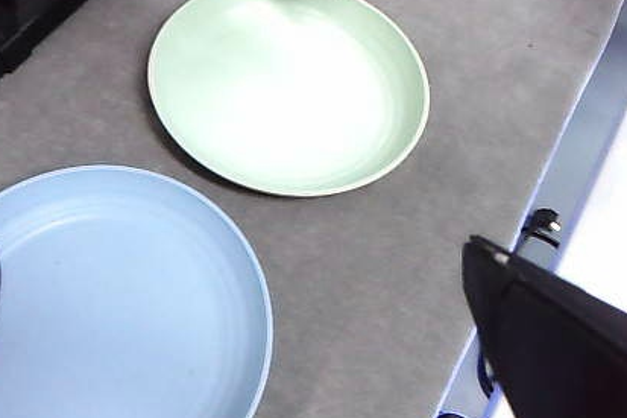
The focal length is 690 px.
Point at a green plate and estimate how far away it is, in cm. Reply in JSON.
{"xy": [284, 81], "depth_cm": 51.2}
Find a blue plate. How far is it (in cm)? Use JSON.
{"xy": [122, 374], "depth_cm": 38.1}
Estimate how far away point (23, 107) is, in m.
0.485
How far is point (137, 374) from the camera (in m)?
0.382
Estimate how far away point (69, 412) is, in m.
0.369
